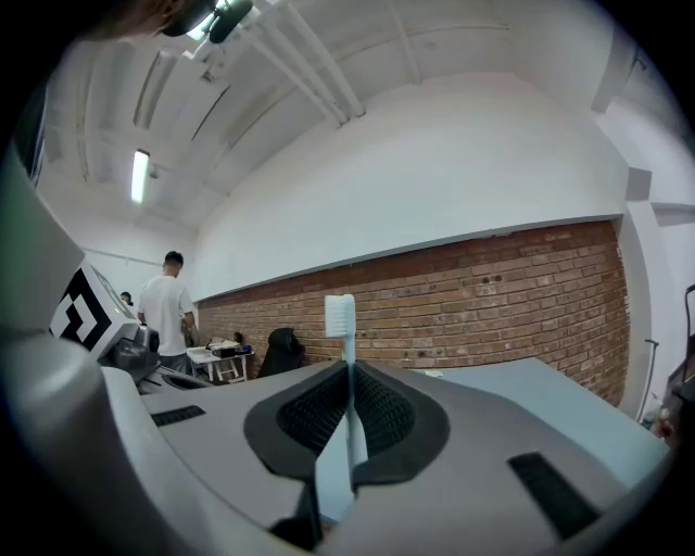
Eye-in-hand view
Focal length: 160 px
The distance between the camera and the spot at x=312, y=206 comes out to 48.1 inches.
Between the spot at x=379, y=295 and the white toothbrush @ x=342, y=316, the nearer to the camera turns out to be the white toothbrush @ x=342, y=316.
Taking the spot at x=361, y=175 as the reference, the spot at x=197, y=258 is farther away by 71.6 inches.
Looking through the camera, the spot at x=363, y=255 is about 37.9 inches away.
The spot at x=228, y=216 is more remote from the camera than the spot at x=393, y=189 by 48.9 inches.
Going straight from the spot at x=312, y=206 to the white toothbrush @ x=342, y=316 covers 51.2 inches.
